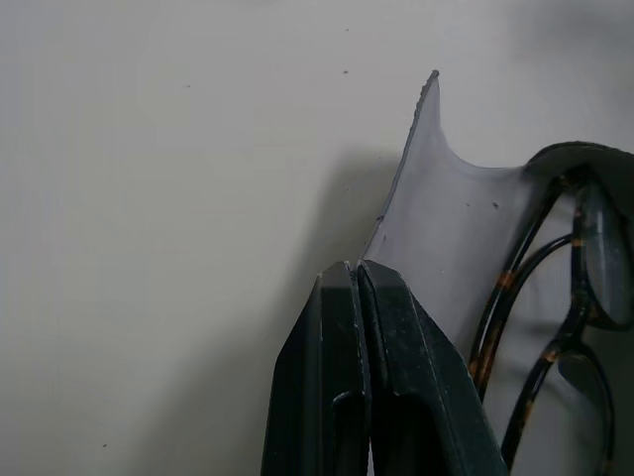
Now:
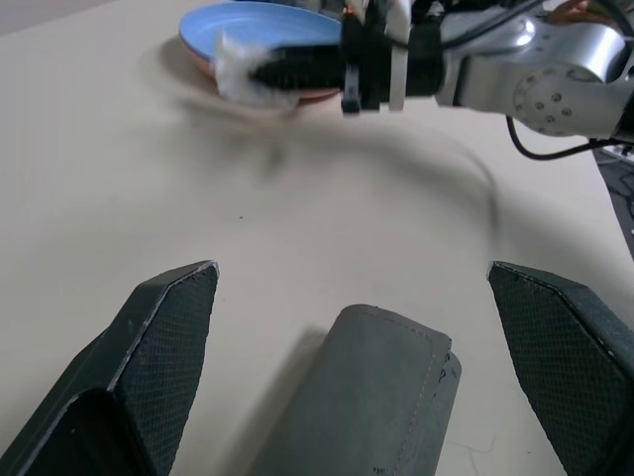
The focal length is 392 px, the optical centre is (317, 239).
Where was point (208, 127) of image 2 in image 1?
out of view
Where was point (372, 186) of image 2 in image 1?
out of view
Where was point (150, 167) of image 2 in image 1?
[201, 33]
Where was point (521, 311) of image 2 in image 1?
on the gripper
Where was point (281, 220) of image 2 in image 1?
[391, 58]
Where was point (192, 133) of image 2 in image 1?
out of view
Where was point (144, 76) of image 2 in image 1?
out of view
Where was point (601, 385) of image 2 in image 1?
on the gripper
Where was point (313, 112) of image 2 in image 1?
out of view
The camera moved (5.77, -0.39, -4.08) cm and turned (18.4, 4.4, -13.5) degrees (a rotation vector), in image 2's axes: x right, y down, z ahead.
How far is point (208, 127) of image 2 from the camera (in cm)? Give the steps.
Same point in image 1: out of view, so can't triangulate
Depth by eye ≈ 32.1 cm
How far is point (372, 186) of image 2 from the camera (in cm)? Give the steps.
Same point in image 1: out of view, so can't triangulate
Depth by eye ≈ 30.1 cm
